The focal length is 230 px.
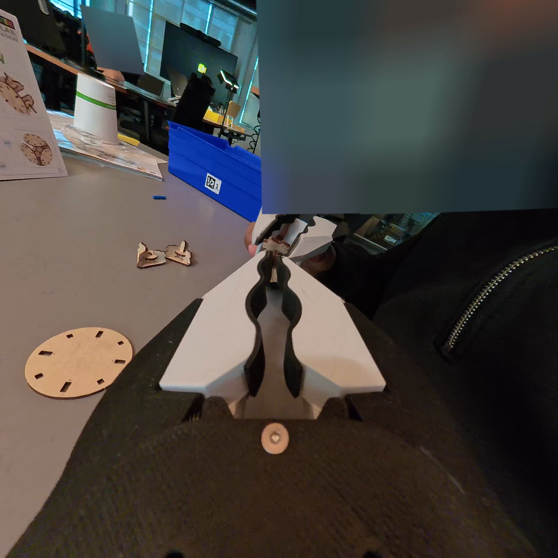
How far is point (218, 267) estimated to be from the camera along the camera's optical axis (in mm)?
309

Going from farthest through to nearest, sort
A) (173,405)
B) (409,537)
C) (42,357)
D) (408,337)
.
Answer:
(408,337), (42,357), (173,405), (409,537)

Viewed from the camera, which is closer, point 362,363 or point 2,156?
point 362,363

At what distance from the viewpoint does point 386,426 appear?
0.183 feet

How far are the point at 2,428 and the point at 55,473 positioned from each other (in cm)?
3.6

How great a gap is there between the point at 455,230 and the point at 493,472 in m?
0.198

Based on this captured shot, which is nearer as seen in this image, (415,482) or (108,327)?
(415,482)

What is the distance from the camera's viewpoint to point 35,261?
202 millimetres

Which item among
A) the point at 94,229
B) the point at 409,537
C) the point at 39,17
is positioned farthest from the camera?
the point at 39,17

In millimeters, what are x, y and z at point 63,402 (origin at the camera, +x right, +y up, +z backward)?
(-122, -70, -132)

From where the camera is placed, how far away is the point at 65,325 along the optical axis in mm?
167

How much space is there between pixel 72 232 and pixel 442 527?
1.109 feet

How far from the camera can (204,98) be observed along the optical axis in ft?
6.952

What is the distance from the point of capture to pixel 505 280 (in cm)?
16.1

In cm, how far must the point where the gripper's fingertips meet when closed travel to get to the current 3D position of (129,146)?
65.1

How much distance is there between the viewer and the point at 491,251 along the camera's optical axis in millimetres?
193

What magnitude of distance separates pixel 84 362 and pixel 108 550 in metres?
0.151

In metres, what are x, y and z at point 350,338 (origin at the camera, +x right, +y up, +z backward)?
(0.024, -0.020, -0.079)

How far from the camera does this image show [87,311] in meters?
0.184

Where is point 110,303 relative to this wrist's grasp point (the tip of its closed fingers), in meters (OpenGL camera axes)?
(-0.142, -0.035, -0.045)

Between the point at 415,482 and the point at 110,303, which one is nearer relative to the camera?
the point at 415,482

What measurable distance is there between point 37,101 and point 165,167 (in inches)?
11.08

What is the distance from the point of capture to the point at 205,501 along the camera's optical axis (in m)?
0.042

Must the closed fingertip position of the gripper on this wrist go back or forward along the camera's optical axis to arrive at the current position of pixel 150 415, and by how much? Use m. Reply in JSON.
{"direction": "back", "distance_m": 0.095}

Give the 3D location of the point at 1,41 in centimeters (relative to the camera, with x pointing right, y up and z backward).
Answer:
(-30.8, 26.4, -26.0)

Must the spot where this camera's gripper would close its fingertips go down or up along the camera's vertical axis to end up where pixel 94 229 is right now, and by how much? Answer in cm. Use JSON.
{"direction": "up", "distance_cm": 4.3}

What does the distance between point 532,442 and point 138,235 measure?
0.377 metres
